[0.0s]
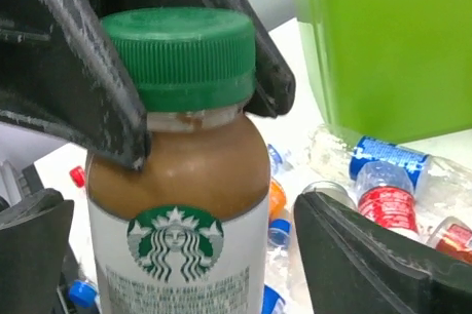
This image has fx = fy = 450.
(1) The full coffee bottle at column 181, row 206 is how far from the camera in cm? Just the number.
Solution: 10.3
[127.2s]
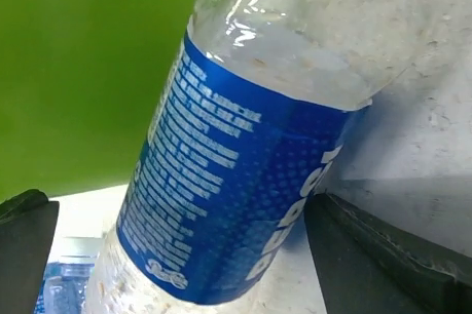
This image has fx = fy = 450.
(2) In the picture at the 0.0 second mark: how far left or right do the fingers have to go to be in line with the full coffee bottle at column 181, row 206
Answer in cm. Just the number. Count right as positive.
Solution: 0.1
